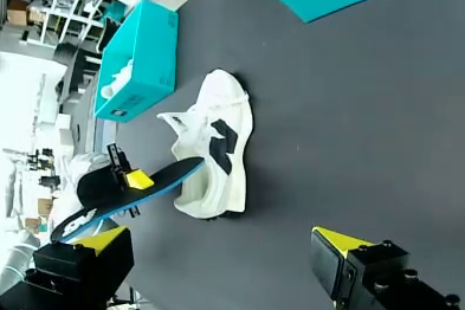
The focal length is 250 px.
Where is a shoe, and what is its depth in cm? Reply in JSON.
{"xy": [214, 130], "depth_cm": 43.6}
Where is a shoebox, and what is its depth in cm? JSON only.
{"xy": [143, 39], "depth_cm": 63.8}
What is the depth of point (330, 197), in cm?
33.5
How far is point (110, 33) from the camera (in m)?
1.580
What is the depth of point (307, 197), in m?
0.364
